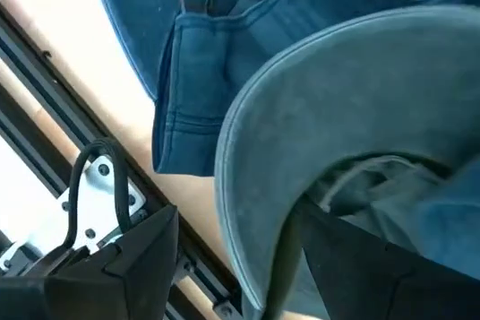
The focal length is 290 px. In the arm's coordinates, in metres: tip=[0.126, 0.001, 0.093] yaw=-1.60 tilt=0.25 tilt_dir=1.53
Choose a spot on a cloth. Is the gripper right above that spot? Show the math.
Cloth: pixel (211, 43)
Spot straight below the gripper: (248, 183)
Error right in the picture ~ -0.031 m
Error up in the picture ~ 0.064 m
Picture right, in the arm's axes = (cos(yaw), sin(yaw)) = (cos(-1.60), sin(-1.60)) = (-0.029, -1.000)
Picture up, in the arm's axes = (-sin(yaw), cos(yaw)) = (1.000, -0.029)
Move = error right * picture right + error up * picture up = -0.031 * (-0.029, -1.000) + 0.064 * (1.000, -0.029) = (0.065, 0.029) m
New position = tip + move = (0.126, 0.001) + (0.065, 0.029) = (0.191, 0.030) m
Length of the move = sqrt(0.065**2 + 0.029**2) = 0.071 m
Lined up (within 0.02 m)? 0.071 >= 0.02, so no
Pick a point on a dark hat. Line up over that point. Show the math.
Dark hat: pixel (379, 89)
Spot straight below the gripper: (248, 183)
Error right in the picture ~ 0.059 m
Error up in the picture ~ 0.041 m
Picture right, in the arm's axes = (cos(yaw), sin(yaw)) = (cos(-1.60), sin(-1.60)) = (-0.029, -1.000)
Picture up, in the arm's axes = (-sin(yaw), cos(yaw)) = (1.000, -0.029)
Move = error right * picture right + error up * picture up = 0.059 * (-0.029, -1.000) + 0.041 * (1.000, -0.029) = (0.039, -0.060) m
New position = tip + move = (0.126, 0.001) + (0.039, -0.060) = (0.165, -0.059) m
Length of the move = sqrt(0.039**2 + (-0.060)**2) = 0.072 m
Lined up before the move (within 0.02 m)? 0.072 >= 0.02, so no
